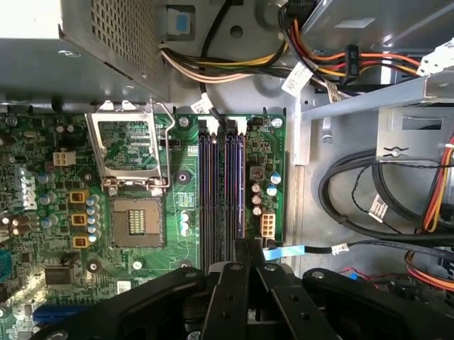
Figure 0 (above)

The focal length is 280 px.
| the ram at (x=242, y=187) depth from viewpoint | 20 cm. |
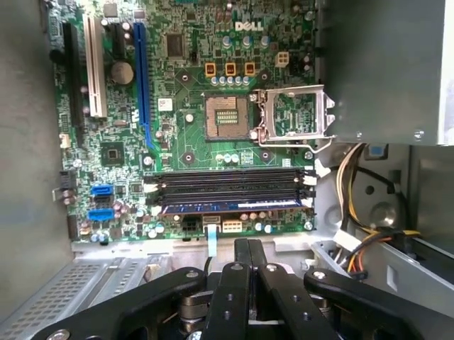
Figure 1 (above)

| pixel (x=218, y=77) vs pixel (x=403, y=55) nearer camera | Pixel (x=403, y=55). |
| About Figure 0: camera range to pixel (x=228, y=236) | 22 cm. |
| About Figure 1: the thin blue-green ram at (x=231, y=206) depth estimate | 26 cm. |
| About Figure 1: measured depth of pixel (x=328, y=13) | 25 cm. |
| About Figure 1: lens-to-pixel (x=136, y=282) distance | 24 cm. |
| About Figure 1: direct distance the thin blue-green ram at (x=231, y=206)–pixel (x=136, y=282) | 10 cm. |
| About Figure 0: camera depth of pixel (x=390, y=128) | 18 cm. |
